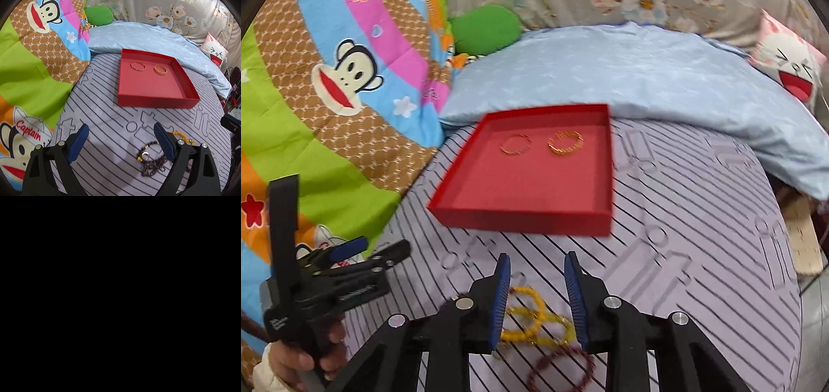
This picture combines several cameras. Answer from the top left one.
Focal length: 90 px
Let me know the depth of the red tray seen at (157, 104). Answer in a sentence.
The estimated depth of the red tray seen at (157, 104) from the camera is 21.9 cm.
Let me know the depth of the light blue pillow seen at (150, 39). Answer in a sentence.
The estimated depth of the light blue pillow seen at (150, 39) from the camera is 49.1 cm.
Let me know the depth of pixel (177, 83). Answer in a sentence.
The estimated depth of pixel (177, 83) from the camera is 30.3 cm.
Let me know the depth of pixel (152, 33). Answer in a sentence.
The estimated depth of pixel (152, 33) from the camera is 61.6 cm.
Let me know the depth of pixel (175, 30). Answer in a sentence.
The estimated depth of pixel (175, 30) from the camera is 78.4 cm.
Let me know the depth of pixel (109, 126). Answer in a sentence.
The estimated depth of pixel (109, 126) from the camera is 20.1 cm.
